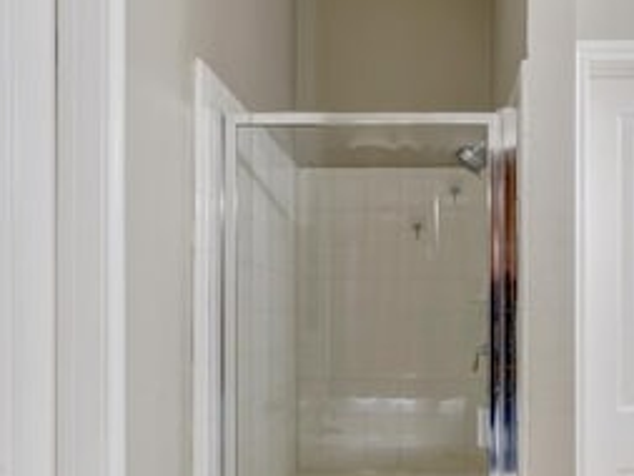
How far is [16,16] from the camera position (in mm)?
1381

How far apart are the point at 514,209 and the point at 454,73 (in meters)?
1.52

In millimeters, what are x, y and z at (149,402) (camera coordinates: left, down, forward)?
(348, 353, 1695)

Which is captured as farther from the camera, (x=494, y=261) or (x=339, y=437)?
(x=339, y=437)

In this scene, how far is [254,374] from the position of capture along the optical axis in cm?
233

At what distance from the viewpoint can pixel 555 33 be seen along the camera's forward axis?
6.62ft

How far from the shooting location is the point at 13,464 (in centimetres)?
130

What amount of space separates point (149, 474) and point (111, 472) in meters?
0.26

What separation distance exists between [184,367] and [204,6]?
93 cm

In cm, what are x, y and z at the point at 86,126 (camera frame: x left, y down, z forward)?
(39, -19, 147)

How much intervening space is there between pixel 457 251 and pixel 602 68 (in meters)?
0.72

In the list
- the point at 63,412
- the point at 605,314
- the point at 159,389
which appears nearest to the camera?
the point at 63,412

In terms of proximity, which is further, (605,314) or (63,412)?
(605,314)

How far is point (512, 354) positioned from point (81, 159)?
1151 millimetres

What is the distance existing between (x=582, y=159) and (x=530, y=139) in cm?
43

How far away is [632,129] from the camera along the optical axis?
2397 millimetres

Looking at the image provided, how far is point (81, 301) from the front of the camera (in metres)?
1.43

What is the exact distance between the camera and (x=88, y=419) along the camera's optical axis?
1.42 meters

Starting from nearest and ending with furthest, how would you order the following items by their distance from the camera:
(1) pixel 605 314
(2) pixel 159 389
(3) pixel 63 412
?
(3) pixel 63 412 < (2) pixel 159 389 < (1) pixel 605 314

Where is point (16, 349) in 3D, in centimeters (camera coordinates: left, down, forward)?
(47, 18, 132)

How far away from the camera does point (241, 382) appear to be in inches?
88.2

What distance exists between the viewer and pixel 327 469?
106 inches
